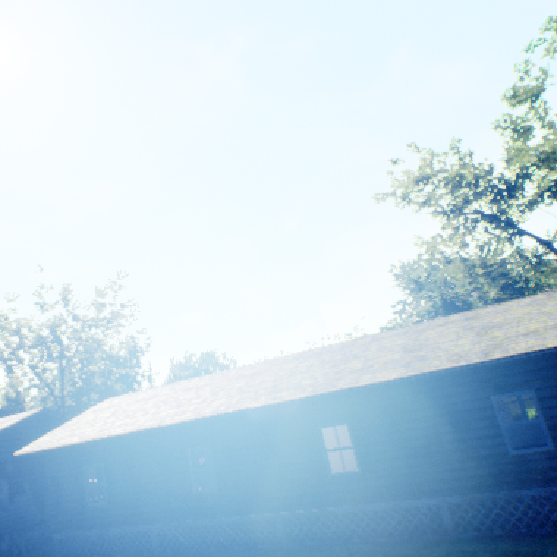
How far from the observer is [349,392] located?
14166mm

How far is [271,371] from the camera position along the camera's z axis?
19025mm

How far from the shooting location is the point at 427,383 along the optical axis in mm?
14555

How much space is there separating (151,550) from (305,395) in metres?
8.69

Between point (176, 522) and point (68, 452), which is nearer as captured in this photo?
point (176, 522)

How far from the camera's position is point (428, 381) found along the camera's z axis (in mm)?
14548

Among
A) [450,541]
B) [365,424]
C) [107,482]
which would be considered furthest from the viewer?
[107,482]

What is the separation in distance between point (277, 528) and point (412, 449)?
198 inches

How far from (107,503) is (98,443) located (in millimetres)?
2339

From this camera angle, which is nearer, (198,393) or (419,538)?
(419,538)

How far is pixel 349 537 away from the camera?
15.1 metres

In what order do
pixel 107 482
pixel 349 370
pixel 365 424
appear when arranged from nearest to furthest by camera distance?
pixel 365 424, pixel 349 370, pixel 107 482

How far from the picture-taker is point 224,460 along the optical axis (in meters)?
16.0

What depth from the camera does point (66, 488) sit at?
18.0 m

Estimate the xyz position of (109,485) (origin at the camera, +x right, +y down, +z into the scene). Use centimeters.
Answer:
(-675, 831, 1734)

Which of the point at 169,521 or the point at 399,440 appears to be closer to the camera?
the point at 399,440

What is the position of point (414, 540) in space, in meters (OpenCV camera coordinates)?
(3.78, 7.59, 13.76)

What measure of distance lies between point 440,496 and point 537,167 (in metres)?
22.9

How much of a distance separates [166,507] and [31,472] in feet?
31.5

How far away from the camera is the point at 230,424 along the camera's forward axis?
53.3ft

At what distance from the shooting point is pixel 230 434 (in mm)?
16163

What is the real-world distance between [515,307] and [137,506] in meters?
15.6

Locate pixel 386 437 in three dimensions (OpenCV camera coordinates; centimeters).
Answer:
(314, 489, 1456)
